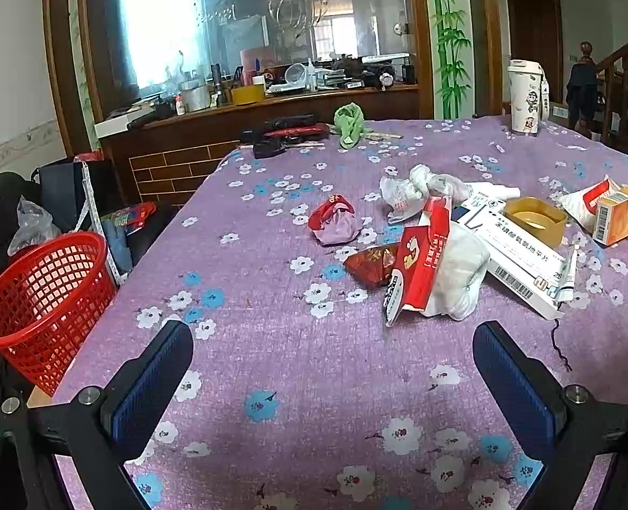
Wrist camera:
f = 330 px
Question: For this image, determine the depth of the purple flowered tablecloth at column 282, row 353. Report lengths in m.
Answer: Approx. 0.231 meters

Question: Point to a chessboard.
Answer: Not in view

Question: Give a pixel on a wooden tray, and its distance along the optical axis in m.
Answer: Not visible

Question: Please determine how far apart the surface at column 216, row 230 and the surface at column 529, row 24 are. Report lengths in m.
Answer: Approx. 5.105 meters

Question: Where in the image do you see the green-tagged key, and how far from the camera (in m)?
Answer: No green-tagged key visible

